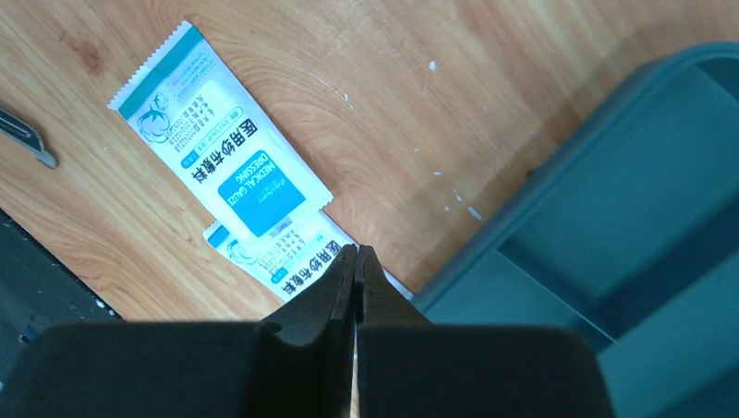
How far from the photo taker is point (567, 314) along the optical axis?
199 millimetres

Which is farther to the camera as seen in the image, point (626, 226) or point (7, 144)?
point (7, 144)

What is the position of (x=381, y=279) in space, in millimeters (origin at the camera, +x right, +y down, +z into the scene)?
(3, 19, 107)

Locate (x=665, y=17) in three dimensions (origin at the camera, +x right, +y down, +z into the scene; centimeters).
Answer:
(11.4, -7.4, 14.8)

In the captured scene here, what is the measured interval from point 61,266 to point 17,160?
66 mm

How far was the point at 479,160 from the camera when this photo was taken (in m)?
0.180

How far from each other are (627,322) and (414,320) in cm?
14.8

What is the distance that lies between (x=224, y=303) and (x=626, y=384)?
0.742 feet

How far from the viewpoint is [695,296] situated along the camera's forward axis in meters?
0.186

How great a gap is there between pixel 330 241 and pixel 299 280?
0.099ft

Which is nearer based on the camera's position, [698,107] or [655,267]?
[698,107]

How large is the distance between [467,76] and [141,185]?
0.174 metres

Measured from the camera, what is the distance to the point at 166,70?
18.3cm

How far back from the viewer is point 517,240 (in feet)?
0.618

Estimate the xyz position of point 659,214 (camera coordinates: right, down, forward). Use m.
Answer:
(0.130, 0.002, 0.175)

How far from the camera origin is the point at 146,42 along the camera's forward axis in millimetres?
183

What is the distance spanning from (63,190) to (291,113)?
0.466 feet

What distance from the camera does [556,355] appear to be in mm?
32

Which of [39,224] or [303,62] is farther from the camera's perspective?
[39,224]

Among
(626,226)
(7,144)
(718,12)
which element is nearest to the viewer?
(718,12)

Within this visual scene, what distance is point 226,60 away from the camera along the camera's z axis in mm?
180

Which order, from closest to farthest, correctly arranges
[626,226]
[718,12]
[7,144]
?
[718,12] → [626,226] → [7,144]

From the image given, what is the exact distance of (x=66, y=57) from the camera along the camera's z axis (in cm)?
19.1
